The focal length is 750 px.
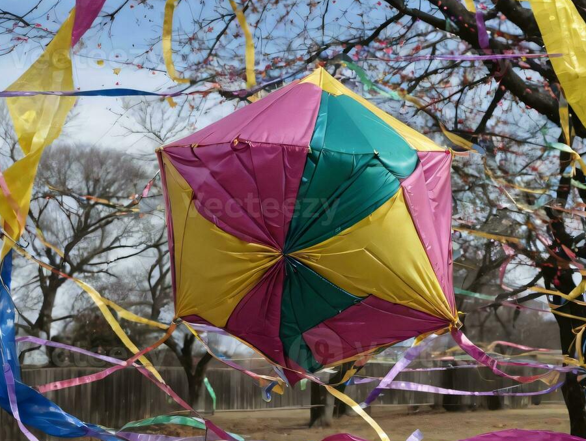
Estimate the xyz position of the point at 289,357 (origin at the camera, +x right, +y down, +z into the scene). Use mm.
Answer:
(-15, 575, 3143)

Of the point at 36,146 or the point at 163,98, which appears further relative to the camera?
the point at 163,98

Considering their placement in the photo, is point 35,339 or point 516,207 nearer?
point 35,339

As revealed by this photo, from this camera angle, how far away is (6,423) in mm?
10956

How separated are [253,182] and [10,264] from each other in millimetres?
948

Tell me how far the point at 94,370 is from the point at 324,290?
1119cm

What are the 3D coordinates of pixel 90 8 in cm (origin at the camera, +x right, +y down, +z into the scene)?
(-75, -78, 279)

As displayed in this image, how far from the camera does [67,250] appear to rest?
534 inches

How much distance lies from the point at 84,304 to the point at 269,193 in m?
12.5

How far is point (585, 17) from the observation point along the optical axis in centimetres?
485

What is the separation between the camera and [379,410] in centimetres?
1779

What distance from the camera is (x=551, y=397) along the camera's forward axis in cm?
2188

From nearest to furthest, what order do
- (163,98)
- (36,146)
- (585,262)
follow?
1. (36,146)
2. (163,98)
3. (585,262)

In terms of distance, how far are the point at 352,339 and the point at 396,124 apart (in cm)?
90

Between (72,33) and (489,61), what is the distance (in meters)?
3.30

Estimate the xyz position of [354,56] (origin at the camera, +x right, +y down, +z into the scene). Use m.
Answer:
(0.51, -1.36, 6.24)

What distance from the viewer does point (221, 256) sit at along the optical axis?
2.93 metres

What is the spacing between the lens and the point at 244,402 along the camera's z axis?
18081 millimetres

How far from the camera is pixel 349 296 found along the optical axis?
2877 mm

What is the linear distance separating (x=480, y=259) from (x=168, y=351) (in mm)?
9772

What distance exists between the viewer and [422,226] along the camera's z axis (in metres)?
2.94

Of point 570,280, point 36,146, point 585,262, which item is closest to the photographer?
point 36,146

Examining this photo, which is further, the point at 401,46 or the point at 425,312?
the point at 401,46
